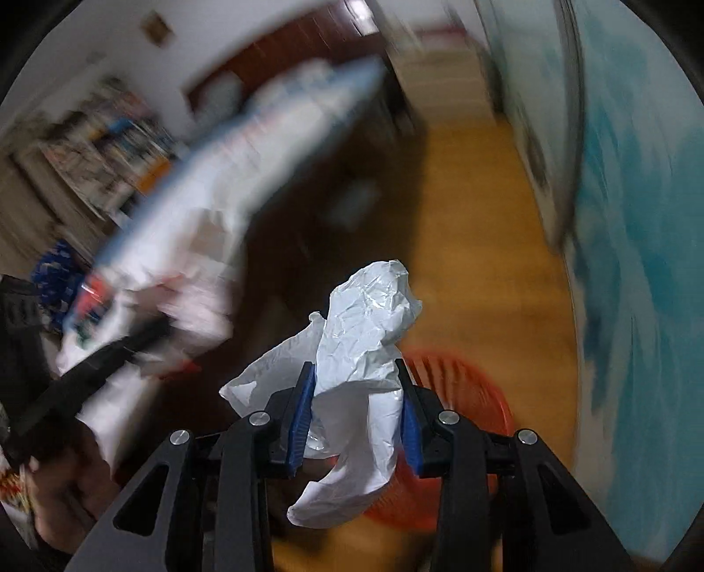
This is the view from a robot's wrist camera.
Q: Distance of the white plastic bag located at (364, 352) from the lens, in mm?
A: 107
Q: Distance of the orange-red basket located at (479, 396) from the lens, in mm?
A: 357
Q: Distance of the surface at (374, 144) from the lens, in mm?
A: 1118
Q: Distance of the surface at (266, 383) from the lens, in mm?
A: 138
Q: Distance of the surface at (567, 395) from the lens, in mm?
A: 451
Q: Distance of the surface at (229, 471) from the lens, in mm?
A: 56
